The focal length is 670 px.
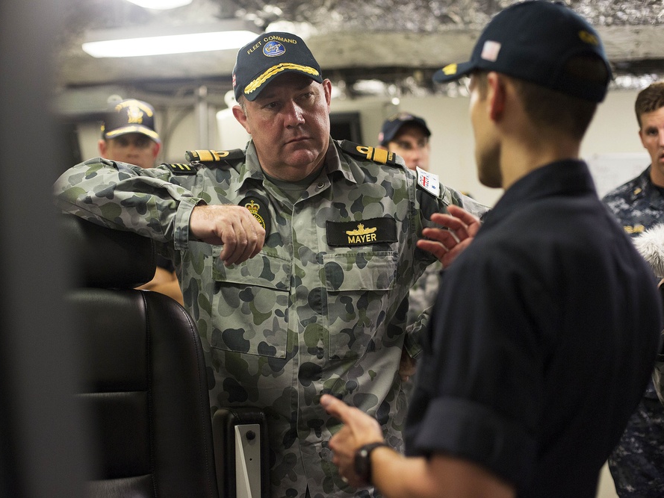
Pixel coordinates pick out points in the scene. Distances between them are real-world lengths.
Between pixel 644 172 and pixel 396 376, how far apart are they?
1.20m

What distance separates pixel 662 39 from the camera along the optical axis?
9.30ft

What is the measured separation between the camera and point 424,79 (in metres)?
4.61

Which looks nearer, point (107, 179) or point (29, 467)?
point (29, 467)

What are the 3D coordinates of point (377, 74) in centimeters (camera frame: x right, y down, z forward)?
(31, -120, 461)

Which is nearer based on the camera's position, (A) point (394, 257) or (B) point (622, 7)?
(A) point (394, 257)

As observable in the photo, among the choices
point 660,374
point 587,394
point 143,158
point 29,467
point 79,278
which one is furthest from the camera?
point 143,158

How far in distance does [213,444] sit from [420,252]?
62cm

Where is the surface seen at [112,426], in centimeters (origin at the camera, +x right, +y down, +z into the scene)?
(-40, 33, 122)

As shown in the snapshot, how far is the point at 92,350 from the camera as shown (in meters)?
1.23

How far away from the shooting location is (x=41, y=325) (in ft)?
1.17

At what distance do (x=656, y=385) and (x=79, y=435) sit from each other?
149cm

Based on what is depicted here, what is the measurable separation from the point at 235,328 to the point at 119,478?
369 millimetres

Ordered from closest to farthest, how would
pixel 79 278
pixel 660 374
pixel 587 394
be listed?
pixel 587 394, pixel 79 278, pixel 660 374

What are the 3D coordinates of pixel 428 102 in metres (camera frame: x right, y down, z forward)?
(0.65, -0.99, 4.56)

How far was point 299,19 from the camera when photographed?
435 cm

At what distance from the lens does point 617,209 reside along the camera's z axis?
7.35 feet

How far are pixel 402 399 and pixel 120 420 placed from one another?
626 mm

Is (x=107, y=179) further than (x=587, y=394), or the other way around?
(x=107, y=179)

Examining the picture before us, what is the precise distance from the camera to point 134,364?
4.08 feet

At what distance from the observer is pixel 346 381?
4.65ft

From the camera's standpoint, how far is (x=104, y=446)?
121 centimetres

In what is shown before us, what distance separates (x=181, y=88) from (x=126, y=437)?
12.6ft
